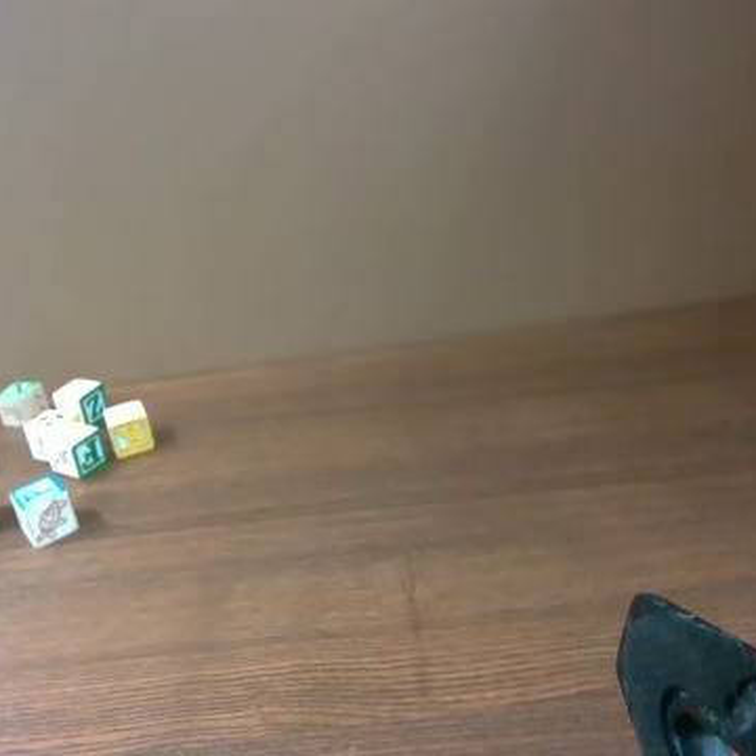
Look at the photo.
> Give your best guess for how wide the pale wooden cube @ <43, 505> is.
Something like 0.033 metres.
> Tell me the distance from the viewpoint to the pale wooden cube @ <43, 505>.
0.416 metres, roughly.
